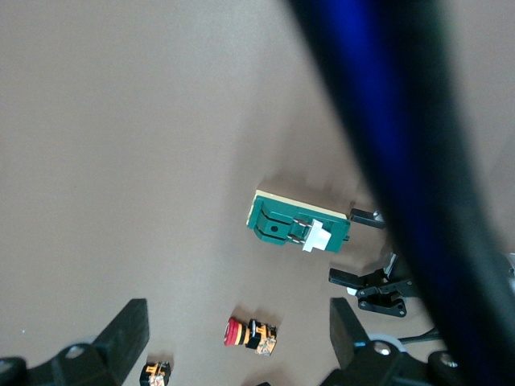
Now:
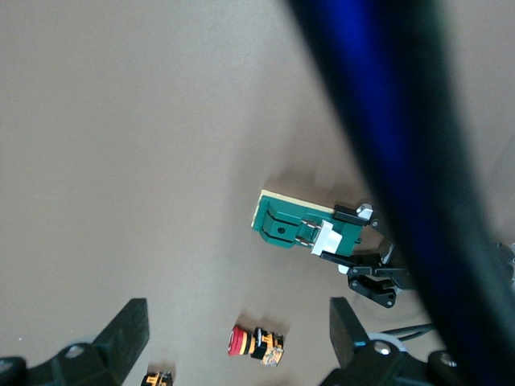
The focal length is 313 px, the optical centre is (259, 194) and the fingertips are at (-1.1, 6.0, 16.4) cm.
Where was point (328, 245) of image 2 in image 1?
[318, 242]
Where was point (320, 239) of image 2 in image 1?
[311, 236]
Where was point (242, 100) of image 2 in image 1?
[238, 105]
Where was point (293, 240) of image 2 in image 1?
[285, 238]
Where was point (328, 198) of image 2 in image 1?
[319, 198]
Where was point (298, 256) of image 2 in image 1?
[291, 253]
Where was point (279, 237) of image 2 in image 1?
[272, 235]
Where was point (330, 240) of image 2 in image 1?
[320, 238]
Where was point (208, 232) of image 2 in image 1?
[205, 229]
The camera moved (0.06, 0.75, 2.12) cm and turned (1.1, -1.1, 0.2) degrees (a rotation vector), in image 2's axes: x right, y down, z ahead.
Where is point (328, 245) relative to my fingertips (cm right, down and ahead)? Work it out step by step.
Match in image 1: (318, 242)
Lens distortion: small
Corrected for the turn = (318, 242) rotated by (-1.1, 1.1, -0.2) degrees = (325, 248)
Disparity in x = 325 - 328 = -3 px, too small to triangulate
Depth by eye ≈ 34.0 cm
Right of the camera = (x - centre x) * depth / focal length = (328 - 259) * 34.0 / 313 = 7.5 cm
Down from the camera = (y - centre y) * depth / focal length = (245 - 194) * 34.0 / 313 = 5.5 cm
Offset = (right, down, depth) - fingertips = (7.5, 5.5, 34.0) - (-1.1, 6.0, 16.4) = (8.6, -0.5, 17.6) cm
Between the fingers? no
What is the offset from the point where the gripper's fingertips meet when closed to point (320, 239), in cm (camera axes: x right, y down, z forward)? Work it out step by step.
Match in image 1: (311, 236)
Lens distortion: small
Corrected for the turn = (311, 236) rotated by (-1.1, 1.1, -0.2) degrees = (318, 242)
Disparity in y = 242 - 239 = 3 px, too small to triangulate
Depth by eye ≈ 33.7 cm
Right of the camera = (x - centre x) * depth / focal length = (320 - 259) * 33.7 / 313 = 6.6 cm
Down from the camera = (y - centre y) * depth / focal length = (239 - 194) * 33.7 / 313 = 4.8 cm
Offset = (right, down, depth) - fingertips = (6.6, 4.8, 33.7) - (-1.1, 6.0, 16.4) = (7.7, -1.2, 17.3) cm
Between the fingers? no
